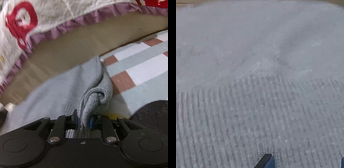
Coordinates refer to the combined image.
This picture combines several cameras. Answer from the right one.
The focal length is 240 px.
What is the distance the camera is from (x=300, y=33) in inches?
10.81

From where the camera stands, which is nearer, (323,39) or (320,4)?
(323,39)

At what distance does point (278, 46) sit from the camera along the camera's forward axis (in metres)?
0.253

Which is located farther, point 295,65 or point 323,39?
point 323,39

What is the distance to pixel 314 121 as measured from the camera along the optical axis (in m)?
0.181

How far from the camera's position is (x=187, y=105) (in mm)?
184

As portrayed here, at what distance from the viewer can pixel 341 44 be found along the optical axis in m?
0.274

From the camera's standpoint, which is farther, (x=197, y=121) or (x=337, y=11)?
(x=337, y=11)

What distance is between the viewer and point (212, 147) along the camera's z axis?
15.9 cm

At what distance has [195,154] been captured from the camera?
0.154m

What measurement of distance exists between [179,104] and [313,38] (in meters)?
0.173

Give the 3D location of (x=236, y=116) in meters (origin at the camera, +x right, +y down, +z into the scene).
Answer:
(-0.019, 0.025, 0.180)

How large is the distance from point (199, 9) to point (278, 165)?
0.243 meters

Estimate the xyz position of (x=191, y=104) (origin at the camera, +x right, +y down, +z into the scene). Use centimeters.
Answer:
(-5.6, 1.5, 18.5)

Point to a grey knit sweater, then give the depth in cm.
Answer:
(286, 87), 20.7 cm

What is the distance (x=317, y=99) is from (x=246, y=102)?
6.2 cm

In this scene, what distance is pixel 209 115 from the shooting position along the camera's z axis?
0.179 metres

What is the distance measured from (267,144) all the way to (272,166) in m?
0.031
